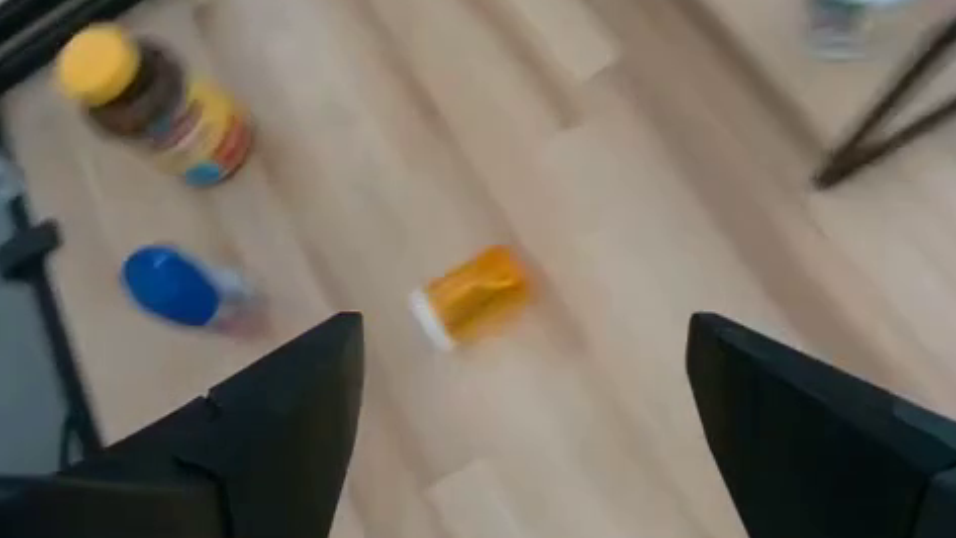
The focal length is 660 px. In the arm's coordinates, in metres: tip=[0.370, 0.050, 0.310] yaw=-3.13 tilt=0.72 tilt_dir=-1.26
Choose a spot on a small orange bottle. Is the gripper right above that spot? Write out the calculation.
Small orange bottle: at (473, 296)
Where the gripper would land: (619, 415)
Error right in the image ≈ -0.082 m
Error up in the image ≈ 0.071 m
Image right, in the arm's axes = (cos(yaw), sin(yaw)) = (cos(-3.13), sin(-3.13)) = (-1.000, -0.012)
Image up, in the arm's axes = (-sin(yaw), cos(yaw)) = (0.012, -1.000)
Move = error right × image right + error up × image up = -0.082 × (-1.000, -0.012) + 0.071 × (0.012, -1.000) = (0.083, -0.070) m
Target = tip + move = (0.370, 0.050) + (0.083, -0.070) = (0.453, -0.020) m
Length of the move = √(0.083² + (-0.070)²) = 0.109 m
Lined up (within 0.02 m)? 0.109 ≥ 0.02, so no
